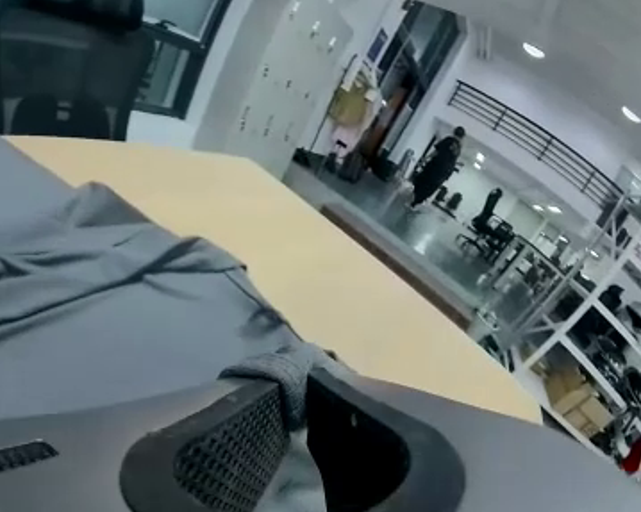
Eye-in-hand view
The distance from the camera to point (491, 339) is 2.193 meters.
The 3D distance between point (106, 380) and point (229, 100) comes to 2.199 meters.
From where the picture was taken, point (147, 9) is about 1.315 meters away.
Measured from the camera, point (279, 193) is 0.677 meters away.
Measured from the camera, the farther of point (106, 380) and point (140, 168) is point (140, 168).
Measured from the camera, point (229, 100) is 1.836 meters away.
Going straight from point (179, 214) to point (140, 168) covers 0.159 meters.
